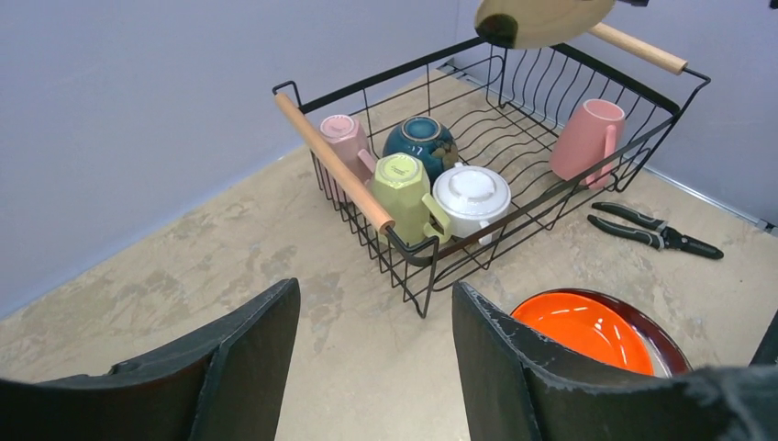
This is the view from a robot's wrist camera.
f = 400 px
Query: If a right-to-left scan line sweeps across the photo, does it pass the gripper after or before the salmon mug at pixel (341, 129)?
Result: before
Query: Starting from the centre of the picture, which direction leads toward the red-orange plate at pixel (565, 316), right or left?
Result: right
